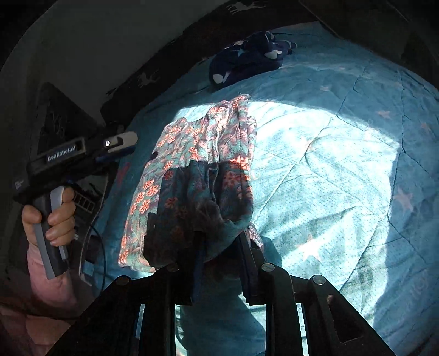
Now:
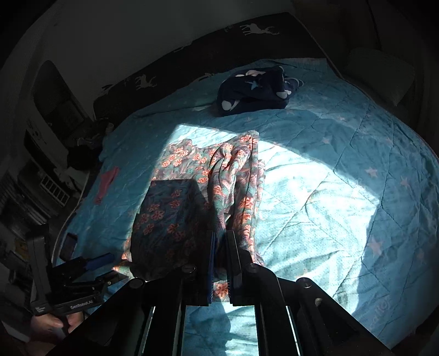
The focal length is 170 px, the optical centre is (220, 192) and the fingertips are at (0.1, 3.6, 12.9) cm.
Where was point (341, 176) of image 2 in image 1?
[347, 120]
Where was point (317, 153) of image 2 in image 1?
[315, 101]
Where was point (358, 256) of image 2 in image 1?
[383, 214]
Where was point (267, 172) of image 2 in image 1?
[259, 129]
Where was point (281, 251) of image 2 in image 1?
[277, 213]
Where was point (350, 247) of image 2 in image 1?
[370, 202]
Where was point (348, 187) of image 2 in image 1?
[358, 130]
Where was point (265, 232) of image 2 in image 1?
[258, 192]
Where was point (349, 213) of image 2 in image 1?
[363, 158]
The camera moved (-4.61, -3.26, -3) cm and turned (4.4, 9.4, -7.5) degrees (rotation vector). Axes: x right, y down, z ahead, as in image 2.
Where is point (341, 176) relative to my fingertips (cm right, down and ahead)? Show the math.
In image 1: (347, 120)
Lens distortion: too large to triangulate
Depth by eye ≈ 21.1 cm
Right of the camera ≈ 18.5 cm
Down from the camera ≈ -2.4 cm
From the fingertips = (right, down, depth) - fingertips = (18.5, -2.4, 21.1) - (0.1, 3.6, 12.9) = (18.4, -6.0, 8.2) cm
Between the fingers? no
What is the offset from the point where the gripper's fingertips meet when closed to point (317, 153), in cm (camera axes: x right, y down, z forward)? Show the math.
In image 1: (315, 101)
Lens distortion: too large to triangulate
Depth by eye ≈ 25.1 cm
Right of the camera ≈ 16.5 cm
Down from the camera ≈ -6.6 cm
From the fingertips = (right, down, depth) - fingertips = (16.5, -6.6, 25.1) - (0.1, 3.6, 12.9) = (16.4, -10.2, 12.2) cm
Between the fingers? no
